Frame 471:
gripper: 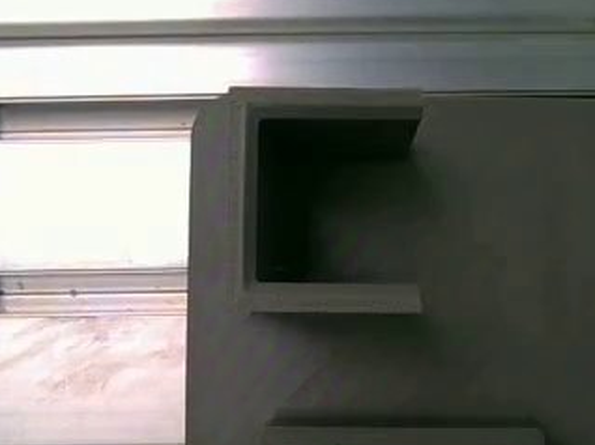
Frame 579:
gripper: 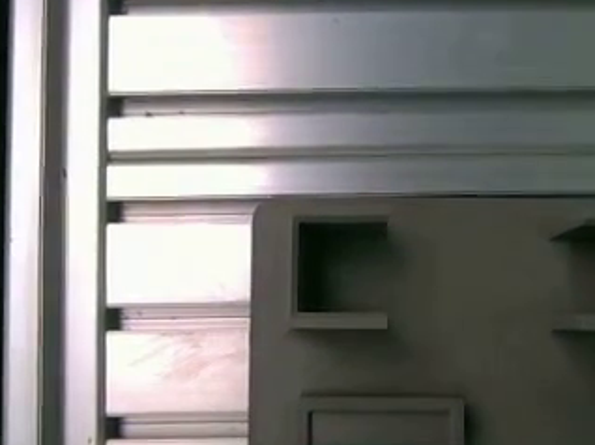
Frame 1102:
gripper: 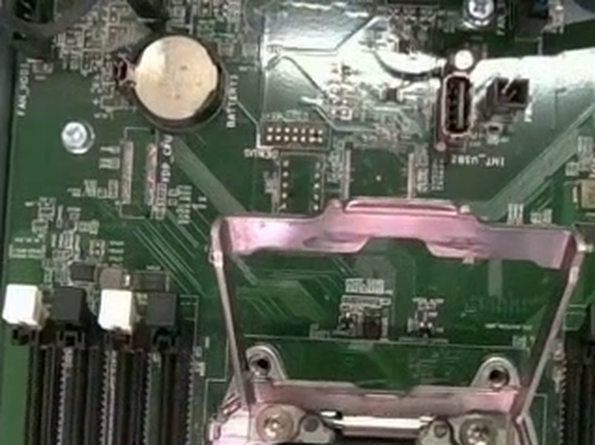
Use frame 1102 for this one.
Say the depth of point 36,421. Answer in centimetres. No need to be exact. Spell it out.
seventeen centimetres

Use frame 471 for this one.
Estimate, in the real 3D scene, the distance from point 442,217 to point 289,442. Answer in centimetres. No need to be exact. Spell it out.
six centimetres

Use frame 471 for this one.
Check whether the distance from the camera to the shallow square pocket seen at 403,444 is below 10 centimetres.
no

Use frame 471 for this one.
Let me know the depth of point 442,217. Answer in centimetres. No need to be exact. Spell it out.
sixteen centimetres

